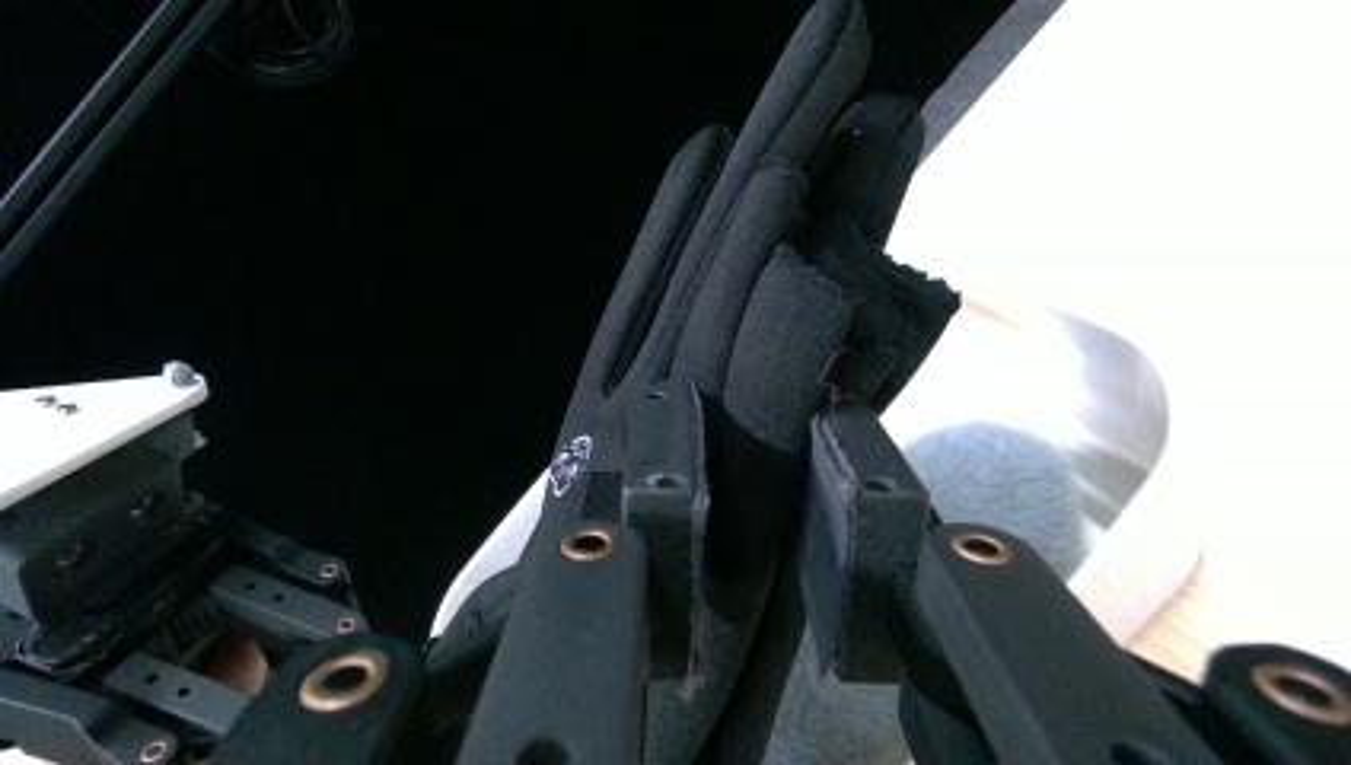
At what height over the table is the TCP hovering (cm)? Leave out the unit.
20.3
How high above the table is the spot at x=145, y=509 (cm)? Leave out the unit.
23.1
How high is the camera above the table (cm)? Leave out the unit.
28.1
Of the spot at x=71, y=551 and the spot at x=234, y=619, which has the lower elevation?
spot at x=234, y=619
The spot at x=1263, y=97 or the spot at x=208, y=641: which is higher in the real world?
spot at x=208, y=641
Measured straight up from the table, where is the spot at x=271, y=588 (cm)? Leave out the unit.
19.4
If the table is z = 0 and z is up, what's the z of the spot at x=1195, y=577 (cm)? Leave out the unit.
0.0
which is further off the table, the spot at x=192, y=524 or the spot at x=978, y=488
spot at x=192, y=524
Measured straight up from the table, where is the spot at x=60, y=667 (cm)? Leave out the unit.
22.8
